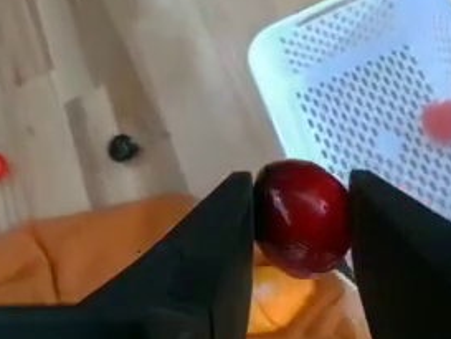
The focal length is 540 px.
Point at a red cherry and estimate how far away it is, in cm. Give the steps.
Pixel: (303, 233)
Endpoints: (302, 161), (302, 276)
Span in pixels = 276 - 161 = 115 px
Actual span ~ 2.2 cm
Distance = focal length * actual span / span in pixels = 540 * 2.2 / 115 = 10.3 cm
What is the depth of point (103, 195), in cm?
46.8
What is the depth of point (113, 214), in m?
0.45
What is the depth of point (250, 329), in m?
0.38
